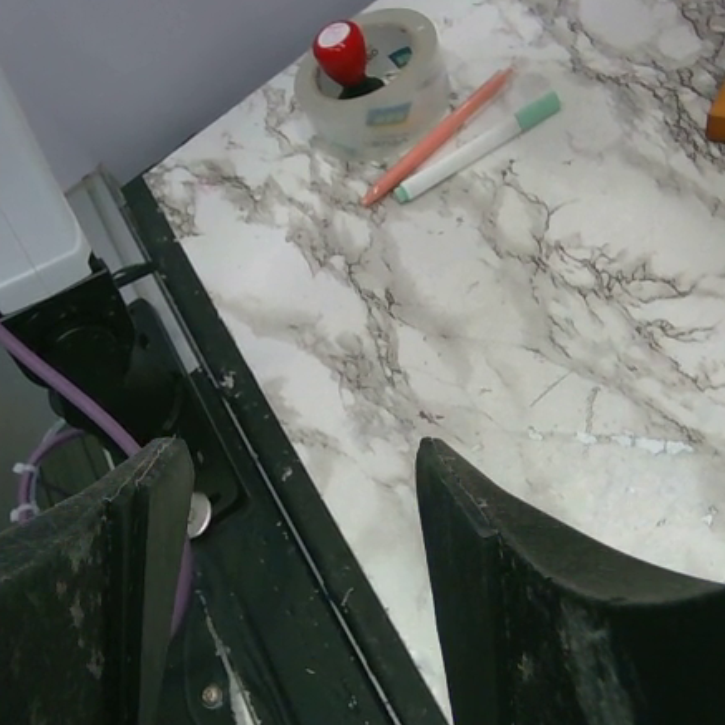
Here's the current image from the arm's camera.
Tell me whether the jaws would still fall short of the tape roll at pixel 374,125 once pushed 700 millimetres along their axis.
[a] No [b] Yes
[a] No
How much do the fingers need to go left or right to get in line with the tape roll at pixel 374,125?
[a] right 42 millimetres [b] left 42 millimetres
[a] right 42 millimetres
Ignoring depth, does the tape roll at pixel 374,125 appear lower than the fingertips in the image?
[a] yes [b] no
[b] no
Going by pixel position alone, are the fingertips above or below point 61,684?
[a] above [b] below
[a] above
